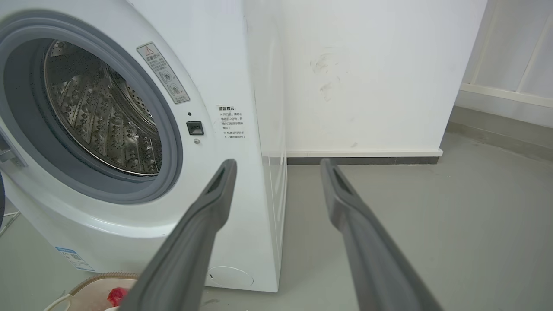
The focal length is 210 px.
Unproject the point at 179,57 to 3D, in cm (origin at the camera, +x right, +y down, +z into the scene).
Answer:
(-11.2, -11.3, 25.0)

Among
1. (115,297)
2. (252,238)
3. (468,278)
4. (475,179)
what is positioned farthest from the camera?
(475,179)

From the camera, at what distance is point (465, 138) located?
1.116 m

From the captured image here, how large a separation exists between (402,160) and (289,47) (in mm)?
694

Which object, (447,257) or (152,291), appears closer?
(152,291)

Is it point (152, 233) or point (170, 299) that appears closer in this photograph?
point (170, 299)

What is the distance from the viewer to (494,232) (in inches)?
25.44

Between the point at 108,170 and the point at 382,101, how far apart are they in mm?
916

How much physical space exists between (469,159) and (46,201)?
1.508 metres

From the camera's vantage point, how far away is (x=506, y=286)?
511mm

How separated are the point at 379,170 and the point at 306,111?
42.8cm

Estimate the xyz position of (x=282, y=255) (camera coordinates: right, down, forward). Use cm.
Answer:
(2.5, 31.8, 65.5)

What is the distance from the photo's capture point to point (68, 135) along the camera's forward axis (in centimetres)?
46.7

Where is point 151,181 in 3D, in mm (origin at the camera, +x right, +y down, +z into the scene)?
(-266, 62, 460)

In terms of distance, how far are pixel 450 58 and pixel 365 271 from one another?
94.3 cm

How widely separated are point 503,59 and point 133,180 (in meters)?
1.709

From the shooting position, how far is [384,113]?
854mm

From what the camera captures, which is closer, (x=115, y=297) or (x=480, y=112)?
(x=115, y=297)

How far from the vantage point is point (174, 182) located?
0.391 meters

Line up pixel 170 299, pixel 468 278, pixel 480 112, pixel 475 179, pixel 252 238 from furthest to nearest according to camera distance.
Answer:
pixel 480 112 → pixel 475 179 → pixel 468 278 → pixel 252 238 → pixel 170 299

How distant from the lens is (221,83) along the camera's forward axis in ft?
0.859

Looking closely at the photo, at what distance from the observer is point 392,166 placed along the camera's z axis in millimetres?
975

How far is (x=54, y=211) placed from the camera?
45.4 cm
